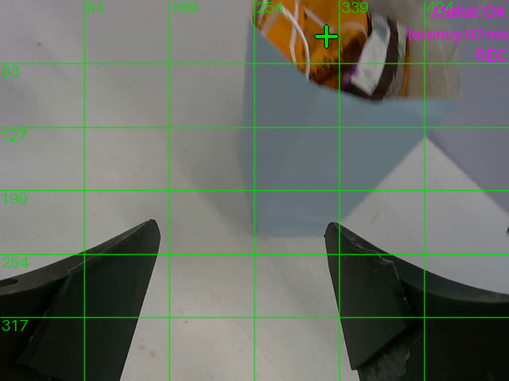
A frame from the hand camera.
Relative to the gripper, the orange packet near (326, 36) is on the right.
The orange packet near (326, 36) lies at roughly 11.2 in from the camera.
